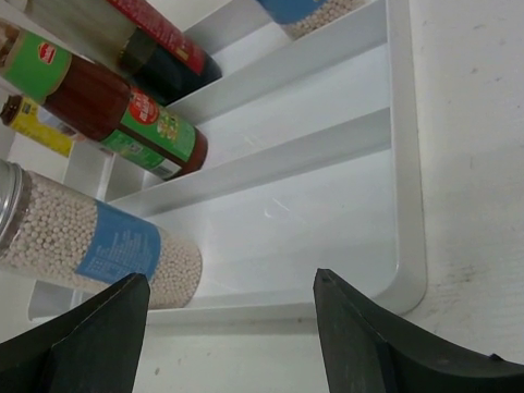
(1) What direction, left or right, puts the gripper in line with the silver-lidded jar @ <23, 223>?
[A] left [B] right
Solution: A
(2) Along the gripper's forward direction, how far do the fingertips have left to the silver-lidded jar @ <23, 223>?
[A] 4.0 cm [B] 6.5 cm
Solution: B
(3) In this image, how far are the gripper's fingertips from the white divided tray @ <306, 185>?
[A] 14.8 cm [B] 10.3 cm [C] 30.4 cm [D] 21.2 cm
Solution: A
